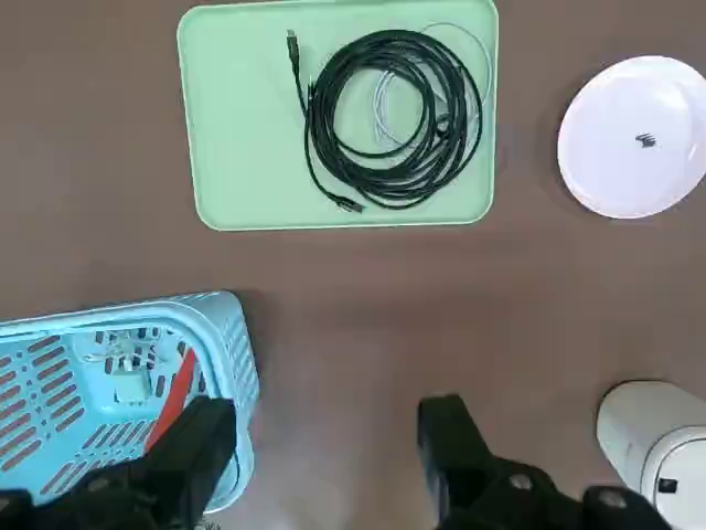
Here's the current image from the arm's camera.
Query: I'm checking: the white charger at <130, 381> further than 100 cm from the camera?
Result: No
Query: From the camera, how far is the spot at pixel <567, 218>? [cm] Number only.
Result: 53.7
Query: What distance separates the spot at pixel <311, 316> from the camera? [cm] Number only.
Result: 58.3
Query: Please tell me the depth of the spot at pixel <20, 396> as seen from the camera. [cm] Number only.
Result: 52.4
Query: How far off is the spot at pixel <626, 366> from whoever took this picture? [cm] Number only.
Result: 57.7
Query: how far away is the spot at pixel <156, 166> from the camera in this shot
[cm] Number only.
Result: 54.9
